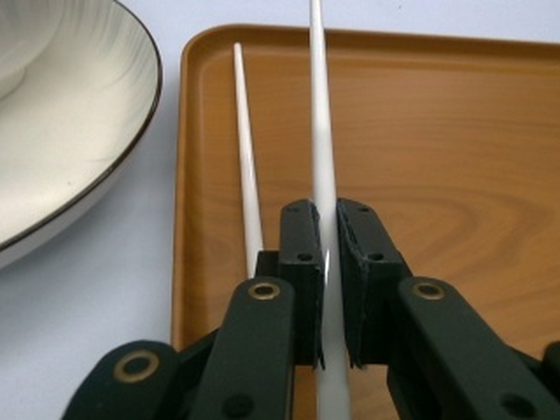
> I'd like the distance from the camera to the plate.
Around 0.138 metres.
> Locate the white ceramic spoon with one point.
This photo doesn't show any white ceramic spoon.
